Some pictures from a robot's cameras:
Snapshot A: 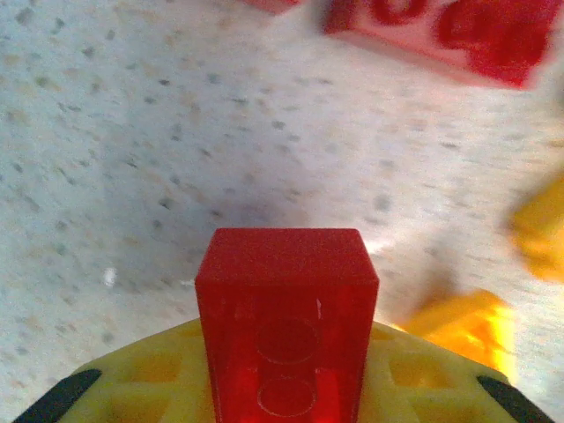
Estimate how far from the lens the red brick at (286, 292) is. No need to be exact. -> Its depth is about 58 mm.
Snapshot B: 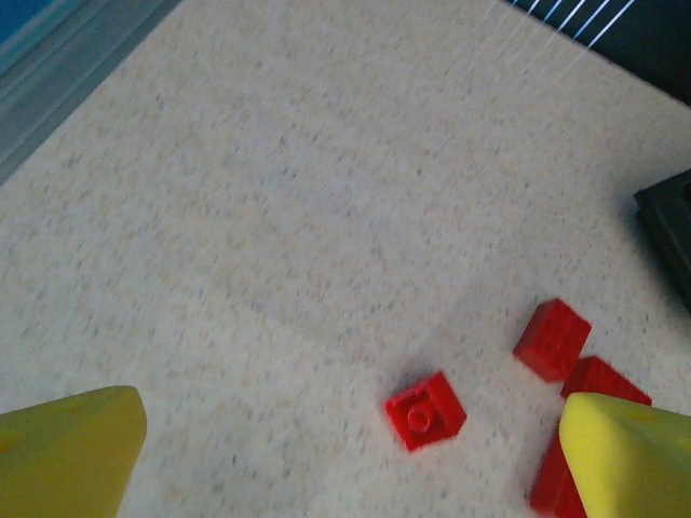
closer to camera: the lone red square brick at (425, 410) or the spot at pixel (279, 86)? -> The lone red square brick at (425, 410) sits closer.
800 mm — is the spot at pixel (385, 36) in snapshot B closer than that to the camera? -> Yep
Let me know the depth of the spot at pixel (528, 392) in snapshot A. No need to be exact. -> The depth is 173 mm.
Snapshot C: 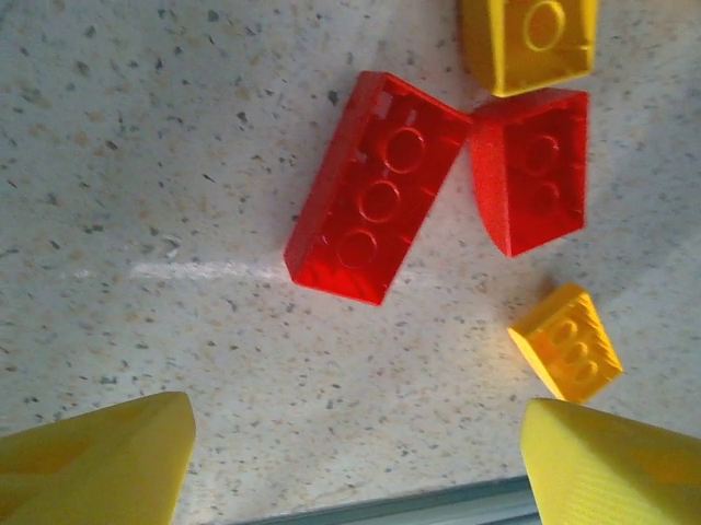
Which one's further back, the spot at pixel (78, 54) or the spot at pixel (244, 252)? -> the spot at pixel (244, 252)
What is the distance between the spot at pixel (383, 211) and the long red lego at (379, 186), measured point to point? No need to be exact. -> Close to 8 mm.
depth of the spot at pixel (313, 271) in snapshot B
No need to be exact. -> About 269 mm from the camera.
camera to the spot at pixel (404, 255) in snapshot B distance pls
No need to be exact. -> Close to 289 mm.
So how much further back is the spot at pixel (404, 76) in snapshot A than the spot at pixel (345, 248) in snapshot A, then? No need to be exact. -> The spot at pixel (404, 76) in snapshot A sits 26 mm further back.
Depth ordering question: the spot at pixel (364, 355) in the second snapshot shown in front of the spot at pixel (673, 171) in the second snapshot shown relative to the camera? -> Yep
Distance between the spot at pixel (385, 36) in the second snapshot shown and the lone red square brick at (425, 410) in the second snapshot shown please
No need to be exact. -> 305 mm
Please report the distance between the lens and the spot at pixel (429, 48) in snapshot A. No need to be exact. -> 71 mm.
